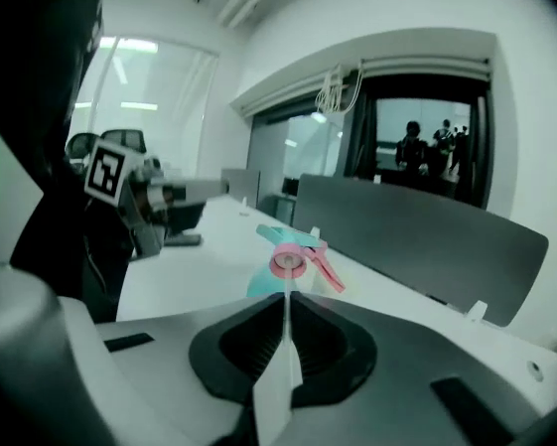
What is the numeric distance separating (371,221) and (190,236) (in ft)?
1.81

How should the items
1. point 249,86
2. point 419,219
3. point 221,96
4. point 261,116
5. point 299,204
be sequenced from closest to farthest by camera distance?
point 419,219, point 299,204, point 249,86, point 221,96, point 261,116

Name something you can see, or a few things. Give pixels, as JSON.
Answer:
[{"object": "pink collar", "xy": [294, 257]}, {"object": "thin white tube", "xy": [287, 302]}]

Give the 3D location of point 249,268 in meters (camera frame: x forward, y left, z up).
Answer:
(0.361, 0.071, -0.112)

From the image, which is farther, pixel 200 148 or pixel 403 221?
pixel 200 148

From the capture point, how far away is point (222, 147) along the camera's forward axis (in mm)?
1612

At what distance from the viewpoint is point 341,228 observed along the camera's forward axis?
1.520 feet

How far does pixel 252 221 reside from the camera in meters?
0.73

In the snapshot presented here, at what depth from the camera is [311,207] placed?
557mm

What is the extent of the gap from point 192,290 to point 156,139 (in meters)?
1.78

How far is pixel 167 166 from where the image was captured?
137.2cm

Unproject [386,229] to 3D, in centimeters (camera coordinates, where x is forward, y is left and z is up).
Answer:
(34.6, -28.8, -2.0)

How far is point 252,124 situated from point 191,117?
2.453 feet

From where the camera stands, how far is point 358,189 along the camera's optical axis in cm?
39.9

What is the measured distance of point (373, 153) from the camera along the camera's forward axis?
86.2cm

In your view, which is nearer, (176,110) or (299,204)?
(299,204)

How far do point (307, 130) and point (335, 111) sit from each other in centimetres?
58.8

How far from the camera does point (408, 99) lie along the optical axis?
1.948ft
